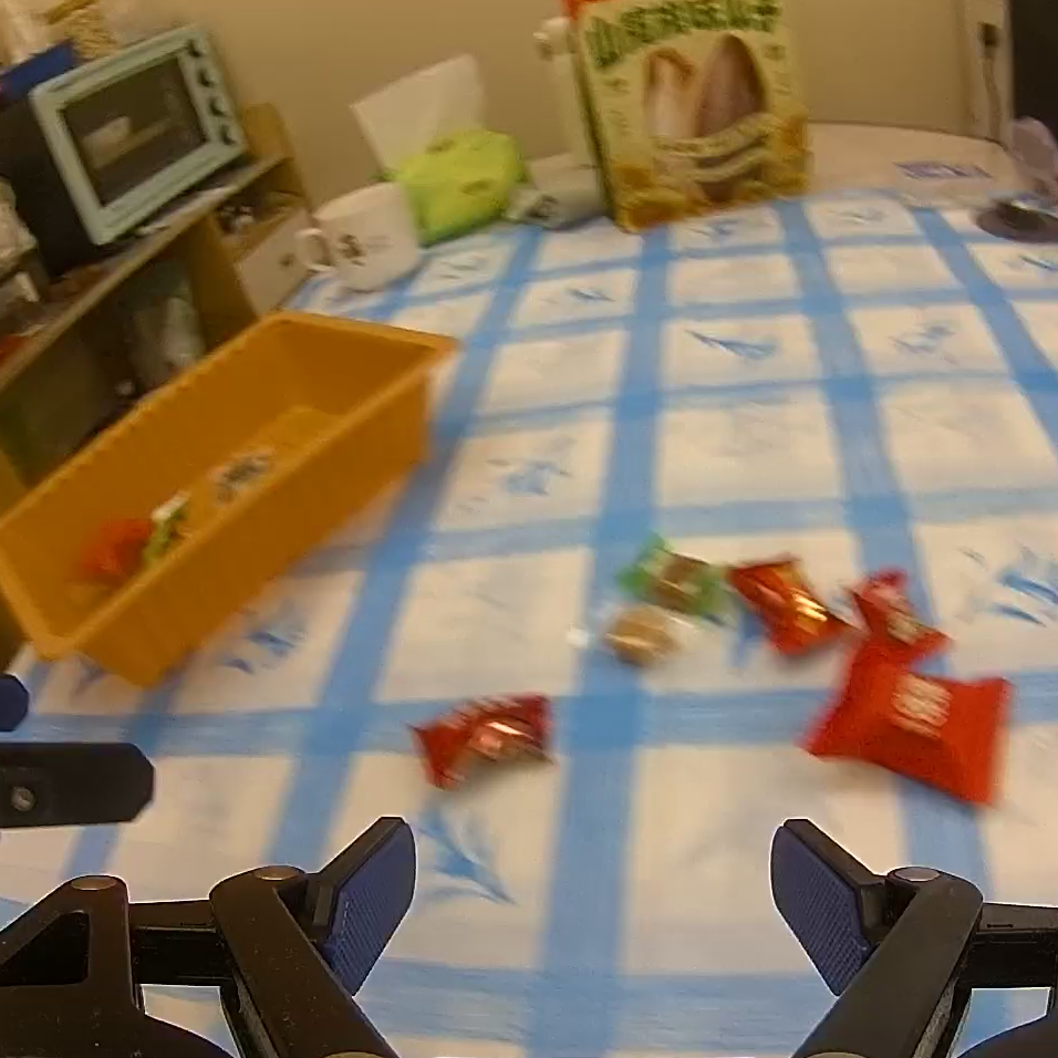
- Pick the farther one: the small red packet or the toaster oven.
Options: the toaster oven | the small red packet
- the toaster oven
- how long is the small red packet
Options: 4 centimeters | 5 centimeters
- 5 centimeters
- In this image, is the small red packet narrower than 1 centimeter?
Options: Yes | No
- No
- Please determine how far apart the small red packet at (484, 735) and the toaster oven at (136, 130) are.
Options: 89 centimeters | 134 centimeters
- 134 centimeters
